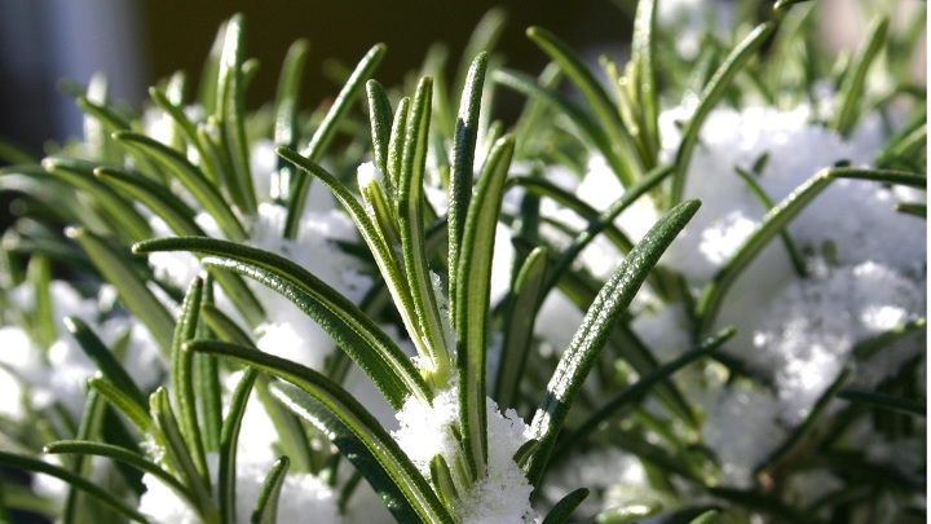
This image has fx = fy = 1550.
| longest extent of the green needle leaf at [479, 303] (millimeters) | 26 |
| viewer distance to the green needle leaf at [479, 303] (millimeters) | 120 |
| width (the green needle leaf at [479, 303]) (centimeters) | 0.3 |
